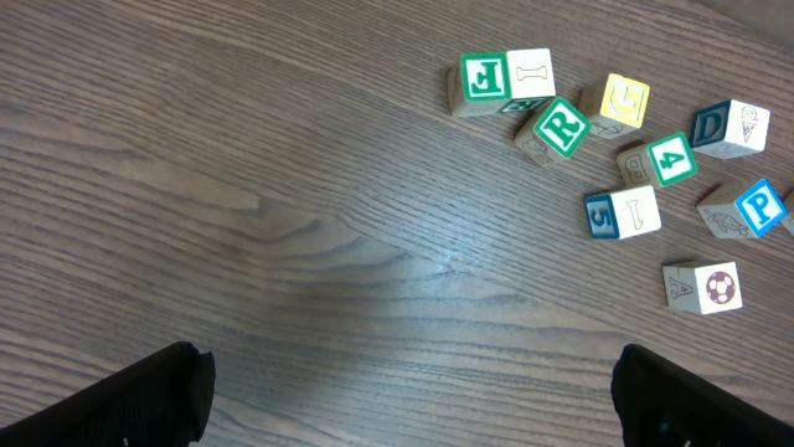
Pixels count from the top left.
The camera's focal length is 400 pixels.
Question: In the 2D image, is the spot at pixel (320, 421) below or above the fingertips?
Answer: Below.

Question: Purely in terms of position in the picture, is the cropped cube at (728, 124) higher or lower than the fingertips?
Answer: Higher.

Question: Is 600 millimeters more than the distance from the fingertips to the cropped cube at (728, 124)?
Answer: Yes.

